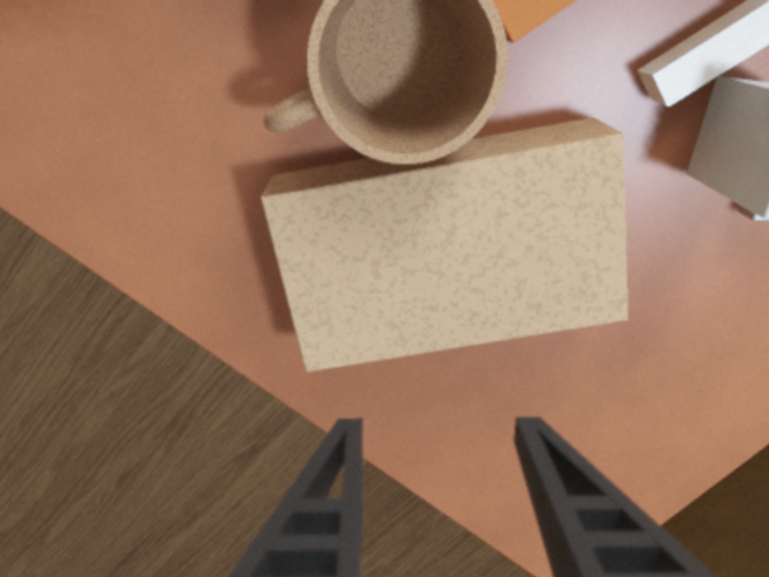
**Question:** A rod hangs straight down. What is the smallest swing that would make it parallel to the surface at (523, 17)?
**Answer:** 90°

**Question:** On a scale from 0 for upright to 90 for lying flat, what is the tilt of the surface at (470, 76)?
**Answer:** 6°

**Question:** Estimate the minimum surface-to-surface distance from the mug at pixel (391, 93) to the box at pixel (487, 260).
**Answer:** 1 cm

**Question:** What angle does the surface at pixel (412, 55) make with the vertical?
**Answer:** 90°

